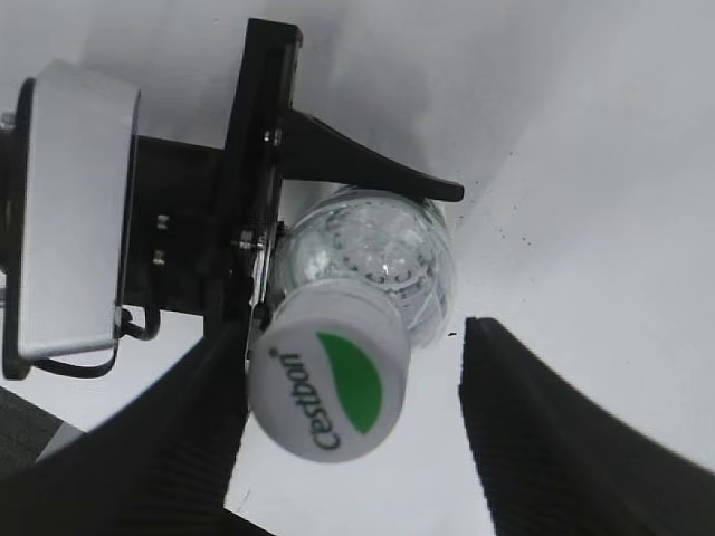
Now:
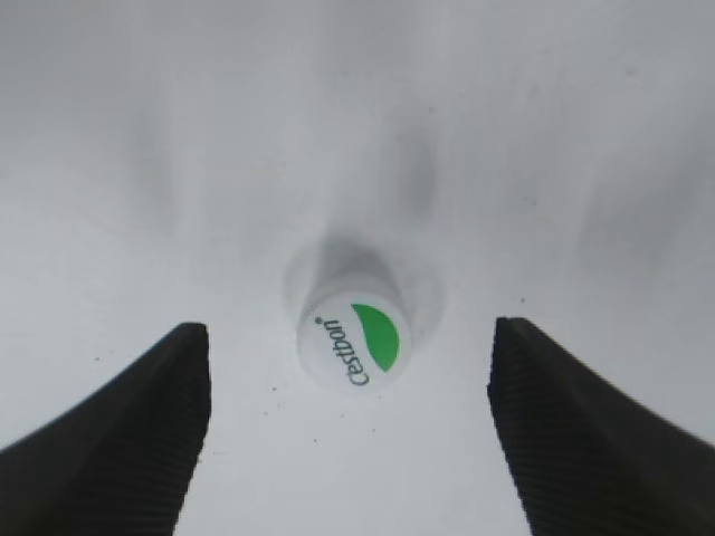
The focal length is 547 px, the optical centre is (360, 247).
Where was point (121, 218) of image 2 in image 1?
[682, 301]
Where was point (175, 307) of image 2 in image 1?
[682, 354]
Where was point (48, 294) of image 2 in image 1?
[618, 324]
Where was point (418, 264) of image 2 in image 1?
out of view
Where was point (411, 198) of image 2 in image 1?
out of view
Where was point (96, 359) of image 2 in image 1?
[621, 365]
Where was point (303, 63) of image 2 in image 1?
out of view
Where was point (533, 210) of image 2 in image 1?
out of view
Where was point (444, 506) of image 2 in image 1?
out of view
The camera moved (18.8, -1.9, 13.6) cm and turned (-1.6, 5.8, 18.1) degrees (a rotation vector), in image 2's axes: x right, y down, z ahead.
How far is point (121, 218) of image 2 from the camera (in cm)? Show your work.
In image 1: (682, 301)
Lens distortion: small
Without the rotation = (682, 301) rotated by (1.6, -5.8, -18.1) degrees = (611, 195)
Parallax in x = 611 - 121 = 490 px
Pixels from centre = 611 - 360 = 251 px
Depth = (focal length * move right - pixels from centre * move ahead) / parallax = (547 * 18.8 - 251 * 13.6) / 490 = (10283.6 - 3413.6) / 490 = 6870 / 490 = 14.0 cm
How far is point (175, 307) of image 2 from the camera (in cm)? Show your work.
In image 1: (682, 354)
Lens distortion: small
Without the rotation = (682, 354) rotated by (1.6, -5.8, -18.1) degrees = (625, 242)
Parallax in x = 625 - 175 = 450 px
Pixels from centre = 625 - 360 = 265 px
Depth = (focal length * move right - pixels from centre * move ahead) / parallax = (547 * 18.8 - 265 * 13.6) / 450 = (10283.6 - 3604) / 450 = 6679.6 / 450 = 14.8 cm
